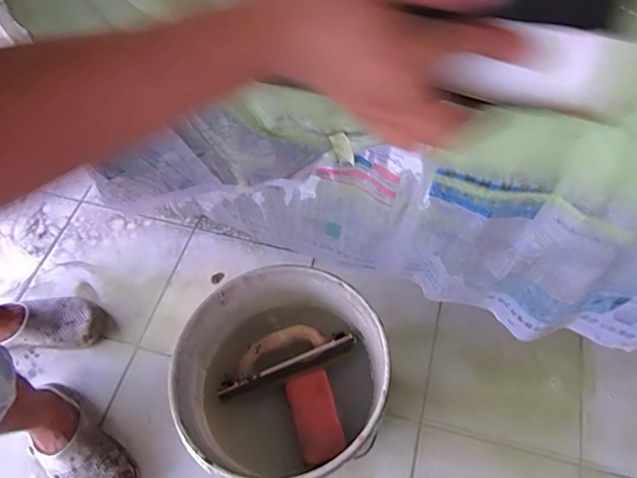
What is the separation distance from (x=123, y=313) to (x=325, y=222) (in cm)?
66.0

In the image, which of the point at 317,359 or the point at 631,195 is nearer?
the point at 631,195

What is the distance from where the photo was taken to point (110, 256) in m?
1.154

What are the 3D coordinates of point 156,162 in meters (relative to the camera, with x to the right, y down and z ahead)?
(-0.205, -0.098, 0.616)

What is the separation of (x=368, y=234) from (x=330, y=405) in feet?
1.016

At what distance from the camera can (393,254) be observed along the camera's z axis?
65.1 centimetres

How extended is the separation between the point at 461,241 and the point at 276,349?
38.3 centimetres

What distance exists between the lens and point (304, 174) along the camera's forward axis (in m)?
0.524

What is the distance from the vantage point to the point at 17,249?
1185 mm

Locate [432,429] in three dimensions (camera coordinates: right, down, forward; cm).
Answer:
(22.9, 38.3, 94.0)

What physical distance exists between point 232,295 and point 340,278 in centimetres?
17.2

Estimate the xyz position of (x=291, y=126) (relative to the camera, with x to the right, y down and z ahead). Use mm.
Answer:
(-26, -112, 472)

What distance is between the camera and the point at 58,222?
1.207 metres

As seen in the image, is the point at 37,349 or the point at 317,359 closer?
the point at 317,359

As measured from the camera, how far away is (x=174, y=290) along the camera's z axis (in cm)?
108.1

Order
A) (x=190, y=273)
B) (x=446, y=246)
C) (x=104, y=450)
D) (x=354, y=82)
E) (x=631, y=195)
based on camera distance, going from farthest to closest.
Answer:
(x=190, y=273) → (x=104, y=450) → (x=446, y=246) → (x=631, y=195) → (x=354, y=82)

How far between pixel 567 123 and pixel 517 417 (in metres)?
0.768

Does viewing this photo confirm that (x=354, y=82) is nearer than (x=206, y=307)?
Yes

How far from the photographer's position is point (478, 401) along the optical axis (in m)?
0.972

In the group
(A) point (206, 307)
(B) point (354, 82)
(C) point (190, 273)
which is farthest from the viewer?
(C) point (190, 273)

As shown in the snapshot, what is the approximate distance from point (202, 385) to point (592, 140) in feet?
2.163

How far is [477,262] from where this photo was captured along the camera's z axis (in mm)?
575

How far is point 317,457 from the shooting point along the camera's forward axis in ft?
2.293
